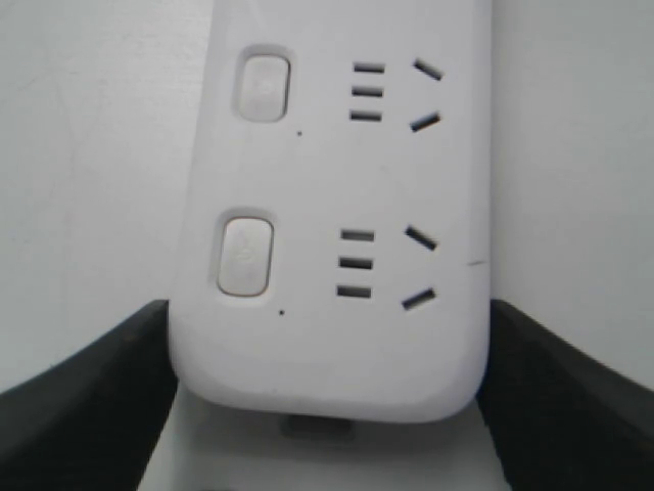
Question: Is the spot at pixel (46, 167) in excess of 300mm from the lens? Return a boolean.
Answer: False

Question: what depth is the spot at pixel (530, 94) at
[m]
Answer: 0.153m

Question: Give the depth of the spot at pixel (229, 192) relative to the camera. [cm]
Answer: 11.1cm

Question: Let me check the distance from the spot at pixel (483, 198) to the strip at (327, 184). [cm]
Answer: 3.5cm

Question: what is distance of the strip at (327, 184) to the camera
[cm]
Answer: 11.1cm

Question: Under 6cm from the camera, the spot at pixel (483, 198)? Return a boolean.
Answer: False

